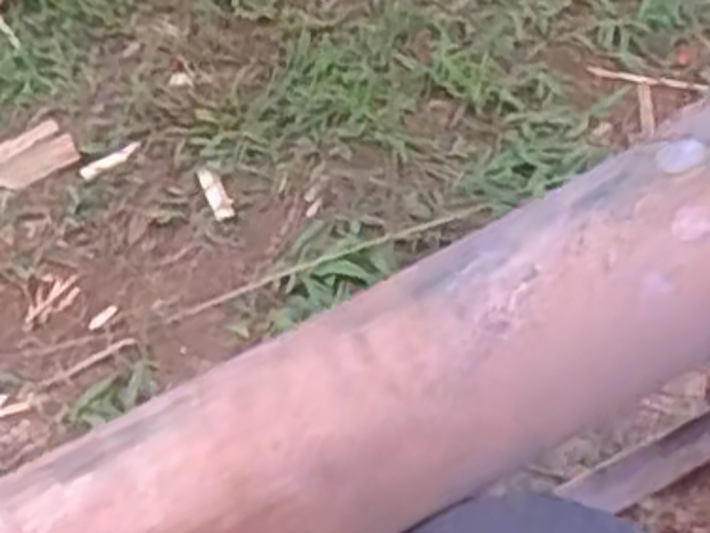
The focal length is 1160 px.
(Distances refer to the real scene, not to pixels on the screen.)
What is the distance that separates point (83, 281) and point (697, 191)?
76.9 centimetres

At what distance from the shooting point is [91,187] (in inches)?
46.53

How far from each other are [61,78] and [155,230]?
0.300 m

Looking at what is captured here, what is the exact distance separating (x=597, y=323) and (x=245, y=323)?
0.629m

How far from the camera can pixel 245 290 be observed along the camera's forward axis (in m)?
1.032

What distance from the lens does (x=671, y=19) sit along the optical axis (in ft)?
4.171

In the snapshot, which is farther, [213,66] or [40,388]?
[213,66]

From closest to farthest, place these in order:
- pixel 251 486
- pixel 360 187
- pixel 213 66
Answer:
pixel 251 486 < pixel 360 187 < pixel 213 66

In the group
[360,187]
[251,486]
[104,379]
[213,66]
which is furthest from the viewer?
[213,66]

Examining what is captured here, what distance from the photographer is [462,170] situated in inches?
44.64

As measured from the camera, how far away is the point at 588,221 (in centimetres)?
41.7

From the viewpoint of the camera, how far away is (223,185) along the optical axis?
116.0 cm

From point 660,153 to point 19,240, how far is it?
2.740 ft

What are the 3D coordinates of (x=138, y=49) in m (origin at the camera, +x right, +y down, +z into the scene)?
(-0.252, -0.253, 1.354)

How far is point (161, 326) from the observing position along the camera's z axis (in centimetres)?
102.2

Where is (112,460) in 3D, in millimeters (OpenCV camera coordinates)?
(-82, 65, 406)

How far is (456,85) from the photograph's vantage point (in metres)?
1.217

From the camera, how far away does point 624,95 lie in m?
1.190

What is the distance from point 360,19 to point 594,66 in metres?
0.273

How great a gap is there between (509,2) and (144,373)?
64.4cm

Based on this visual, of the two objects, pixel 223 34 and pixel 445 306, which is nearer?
pixel 445 306

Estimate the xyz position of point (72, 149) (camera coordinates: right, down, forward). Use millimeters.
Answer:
(-294, -123, 1229)

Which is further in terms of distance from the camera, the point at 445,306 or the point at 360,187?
the point at 360,187
